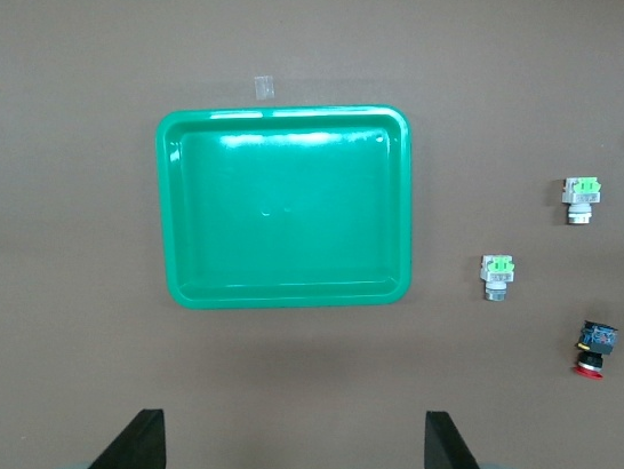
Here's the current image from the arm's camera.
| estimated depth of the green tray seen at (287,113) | 0.58 m |
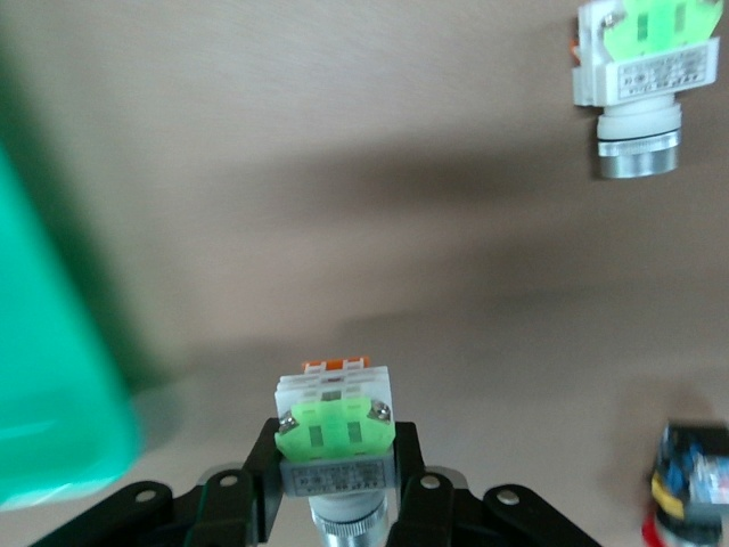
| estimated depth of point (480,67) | 0.17 m |
